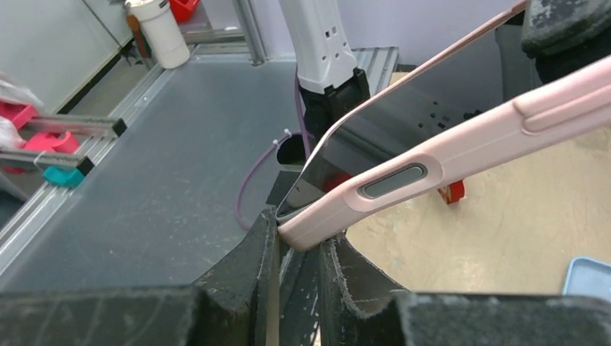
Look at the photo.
Q: Estimate the distance from the camera to point x=425, y=285.
A: The z-distance from the camera to point x=425, y=285 is 44.2 cm.
Q: Estimate the distance from the camera to point x=434, y=204.
A: The z-distance from the camera to point x=434, y=204 is 51.5 cm.
Q: Estimate the distance from the camera to point x=555, y=62.
A: The z-distance from the camera to point x=555, y=62 is 7.9 cm.
Q: Estimate the distance from the camera to point x=416, y=254.
A: The z-distance from the camera to point x=416, y=254 is 47.2 cm.
